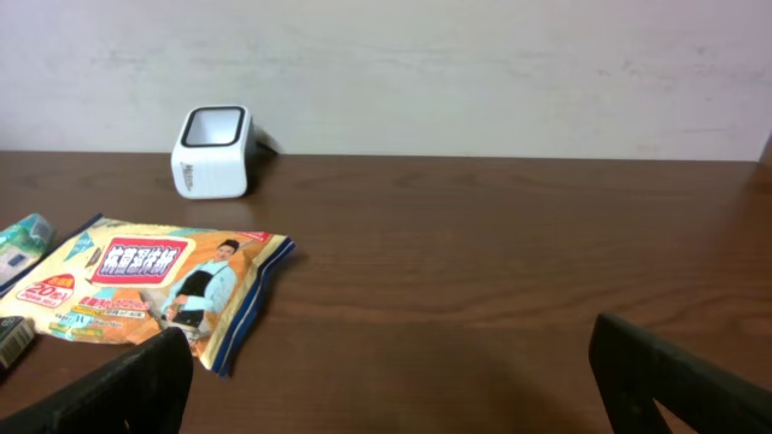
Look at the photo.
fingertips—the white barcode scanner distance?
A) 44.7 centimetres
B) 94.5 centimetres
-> A
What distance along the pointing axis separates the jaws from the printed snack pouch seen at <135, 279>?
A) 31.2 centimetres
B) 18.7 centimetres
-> B
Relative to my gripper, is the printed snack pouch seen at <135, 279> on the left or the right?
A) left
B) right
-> A
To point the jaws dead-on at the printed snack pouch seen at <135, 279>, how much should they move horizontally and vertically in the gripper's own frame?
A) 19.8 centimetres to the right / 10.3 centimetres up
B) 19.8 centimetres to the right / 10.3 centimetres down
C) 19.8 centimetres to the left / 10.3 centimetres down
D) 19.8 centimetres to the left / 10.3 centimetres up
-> C
